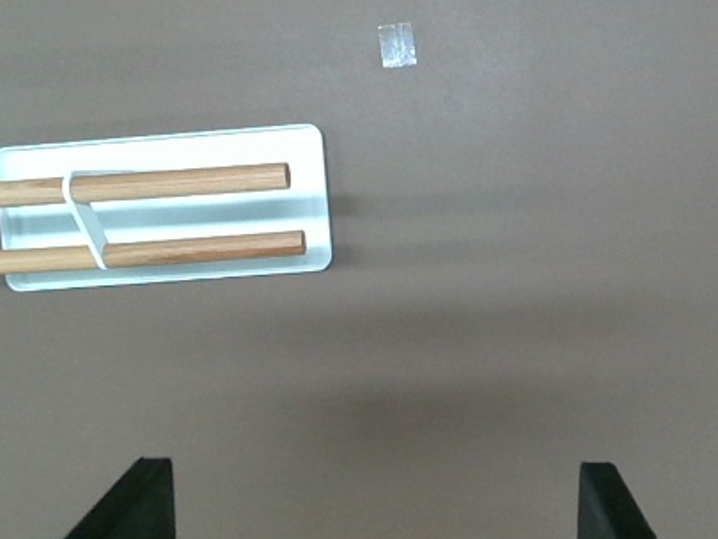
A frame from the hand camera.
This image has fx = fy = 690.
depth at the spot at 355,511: 53.2 centimeters
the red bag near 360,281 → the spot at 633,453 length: no red bag in view
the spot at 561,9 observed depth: 46.2 centimeters
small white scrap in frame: yes
